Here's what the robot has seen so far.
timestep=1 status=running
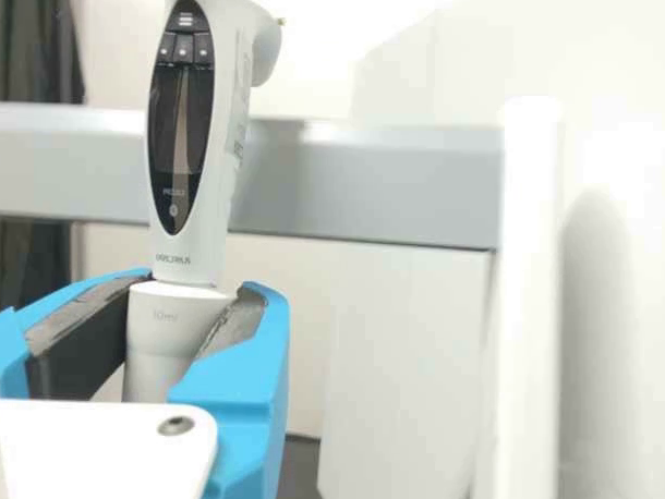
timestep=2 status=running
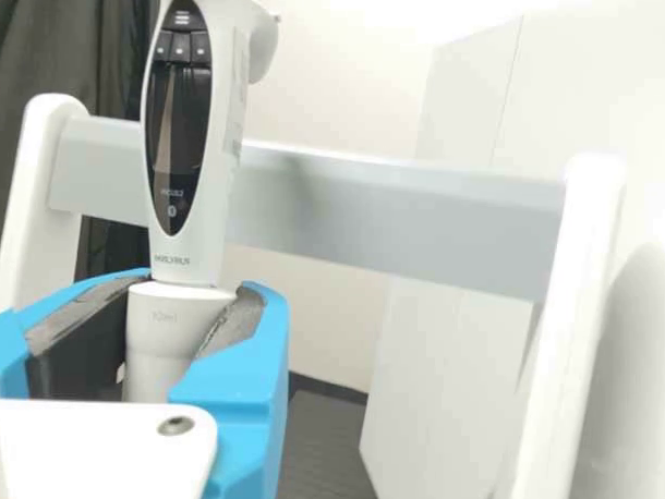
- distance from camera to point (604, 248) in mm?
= 182
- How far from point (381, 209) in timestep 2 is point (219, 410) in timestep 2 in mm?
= 145
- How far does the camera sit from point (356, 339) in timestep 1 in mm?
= 425
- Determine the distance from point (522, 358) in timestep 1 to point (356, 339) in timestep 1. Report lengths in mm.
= 265
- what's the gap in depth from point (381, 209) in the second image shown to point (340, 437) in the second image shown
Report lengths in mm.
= 442
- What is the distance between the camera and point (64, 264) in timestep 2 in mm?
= 274
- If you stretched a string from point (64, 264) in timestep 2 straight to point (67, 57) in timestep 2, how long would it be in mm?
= 875
